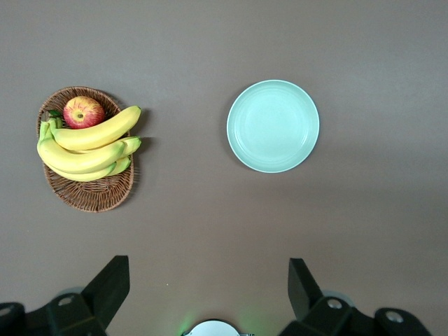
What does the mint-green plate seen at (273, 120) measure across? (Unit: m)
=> 0.197 metres wide.
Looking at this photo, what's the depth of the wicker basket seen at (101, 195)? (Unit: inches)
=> It's roughly 25.1 inches from the lens.
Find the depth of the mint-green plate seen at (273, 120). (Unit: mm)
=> Estimated at 600 millimetres.
